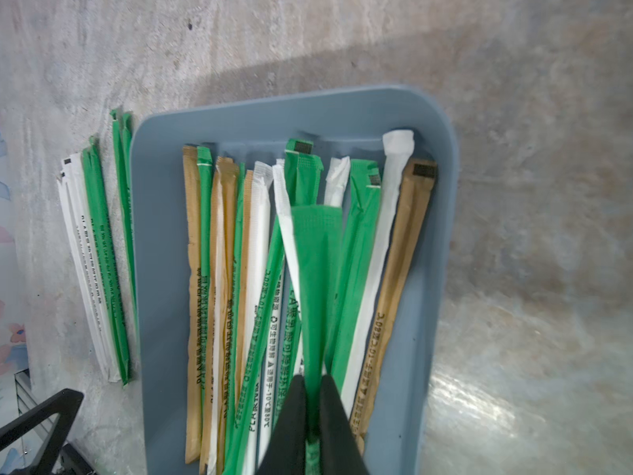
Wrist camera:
Which one is less deep in the scene, the spot at [426, 279] or the spot at [211, 100]?
The spot at [426, 279]
I need to know if the spot at [584, 178] is closer than 4 centimetres to the camera.
No
Is the spot at [113, 225] nearer to the point the photo was taken from than the spot at [615, 450]?
No
Looking at this photo, is the spot at [165, 426] farther from the camera than the spot at [235, 201]?
Yes
